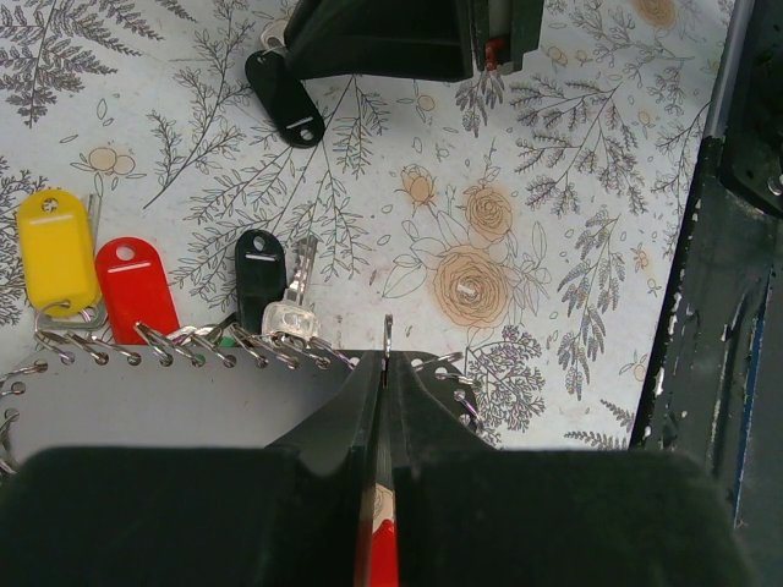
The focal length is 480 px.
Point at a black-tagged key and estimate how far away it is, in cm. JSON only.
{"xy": [259, 257], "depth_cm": 18.6}
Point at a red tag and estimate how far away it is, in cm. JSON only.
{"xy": [129, 268], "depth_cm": 17.5}
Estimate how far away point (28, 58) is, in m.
0.18
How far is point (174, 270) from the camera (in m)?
0.18
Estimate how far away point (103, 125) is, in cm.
18.8
